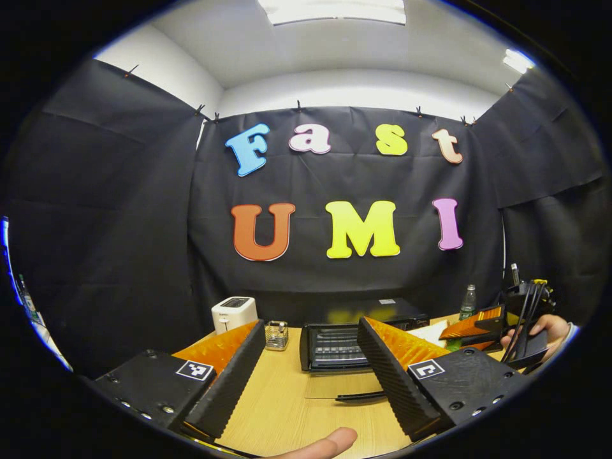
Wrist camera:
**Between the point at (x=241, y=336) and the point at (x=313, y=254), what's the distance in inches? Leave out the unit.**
31.2

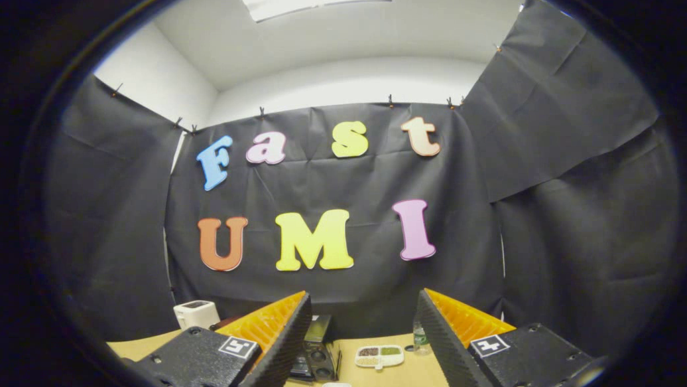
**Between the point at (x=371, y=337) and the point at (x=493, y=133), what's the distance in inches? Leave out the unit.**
53.5

